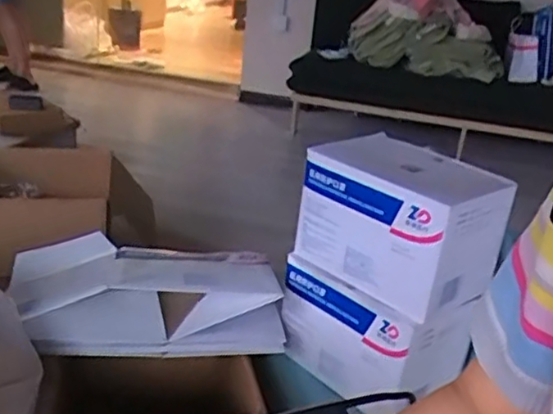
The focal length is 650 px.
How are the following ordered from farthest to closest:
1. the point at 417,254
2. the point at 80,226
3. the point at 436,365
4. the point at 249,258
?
the point at 80,226 > the point at 249,258 > the point at 436,365 > the point at 417,254

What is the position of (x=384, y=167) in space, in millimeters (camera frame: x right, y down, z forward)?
(171, -63, 1020)

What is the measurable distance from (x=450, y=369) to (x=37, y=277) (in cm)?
71.3

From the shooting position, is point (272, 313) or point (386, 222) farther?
point (272, 313)

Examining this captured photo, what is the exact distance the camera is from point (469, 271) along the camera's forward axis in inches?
38.14

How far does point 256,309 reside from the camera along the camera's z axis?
1.033 metres

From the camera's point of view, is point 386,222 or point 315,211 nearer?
point 386,222

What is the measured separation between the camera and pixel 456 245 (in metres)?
0.901

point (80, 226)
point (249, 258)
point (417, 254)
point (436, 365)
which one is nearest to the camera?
point (417, 254)

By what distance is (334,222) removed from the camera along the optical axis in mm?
1005

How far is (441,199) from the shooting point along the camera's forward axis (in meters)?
0.891

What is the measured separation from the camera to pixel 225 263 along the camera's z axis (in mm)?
1147

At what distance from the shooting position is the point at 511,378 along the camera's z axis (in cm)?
33.4

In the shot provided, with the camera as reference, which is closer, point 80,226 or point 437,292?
point 437,292

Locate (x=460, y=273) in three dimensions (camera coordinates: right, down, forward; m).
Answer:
(0.272, 0.099, 0.949)

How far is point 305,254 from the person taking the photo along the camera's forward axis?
1.087 m

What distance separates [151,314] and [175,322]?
4.1 centimetres

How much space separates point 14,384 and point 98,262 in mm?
368

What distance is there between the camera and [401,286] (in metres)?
0.938

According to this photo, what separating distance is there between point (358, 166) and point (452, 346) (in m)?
0.319

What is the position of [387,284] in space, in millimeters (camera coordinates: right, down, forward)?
(165, 115, 960)

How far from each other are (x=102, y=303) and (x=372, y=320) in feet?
1.358

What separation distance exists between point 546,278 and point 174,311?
798 millimetres
